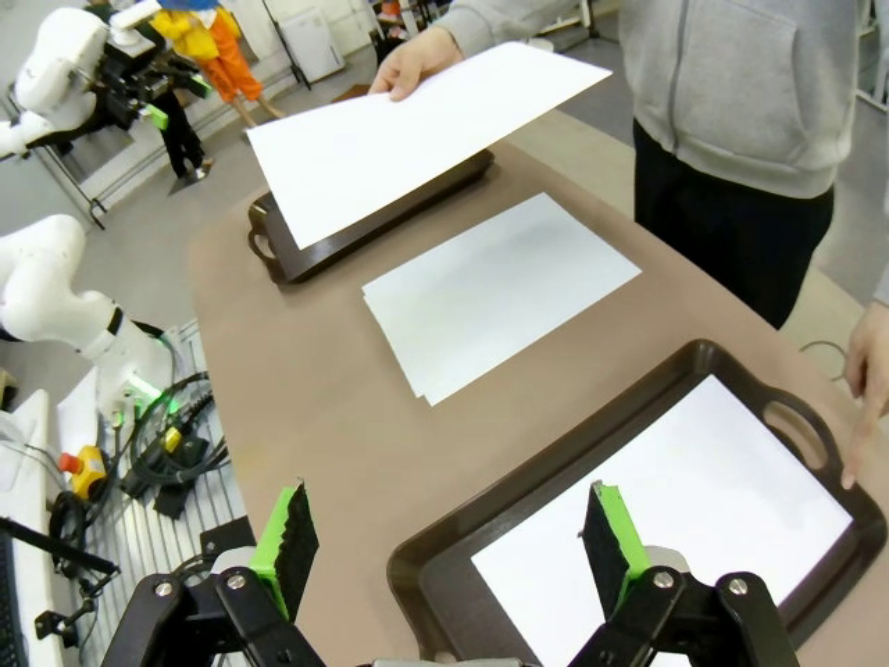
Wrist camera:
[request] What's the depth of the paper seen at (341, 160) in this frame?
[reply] About 16.9 inches
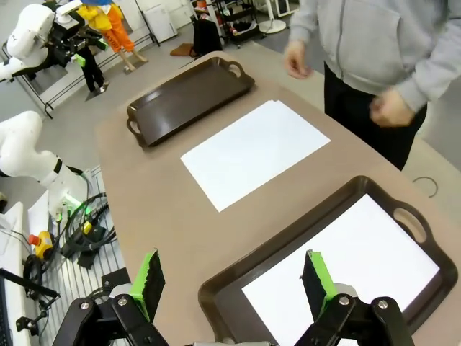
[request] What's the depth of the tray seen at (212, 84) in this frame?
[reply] About 32.5 inches
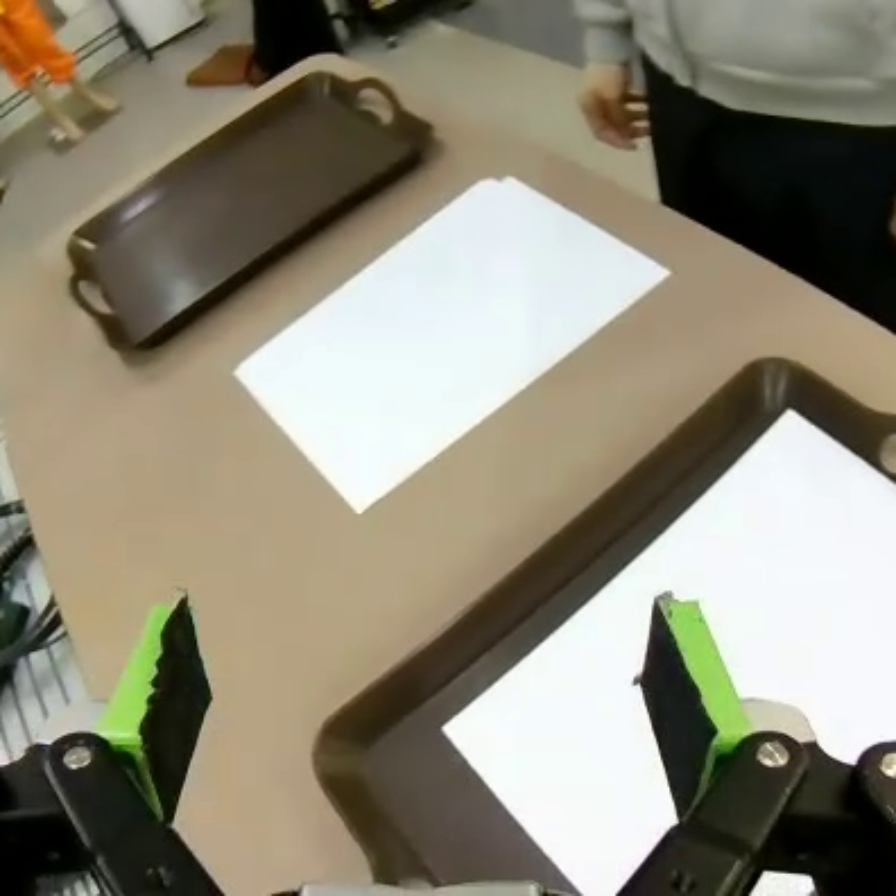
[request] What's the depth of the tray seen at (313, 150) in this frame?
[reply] About 35.2 inches
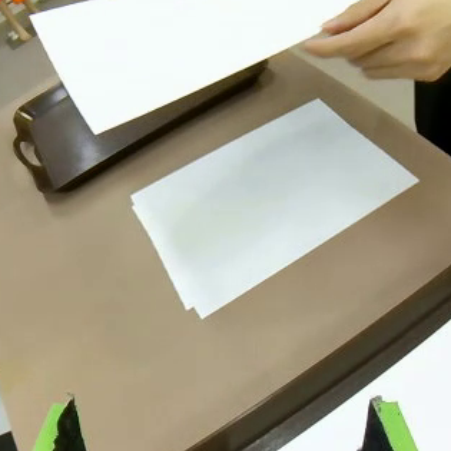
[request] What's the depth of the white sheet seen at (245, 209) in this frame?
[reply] About 24.1 inches
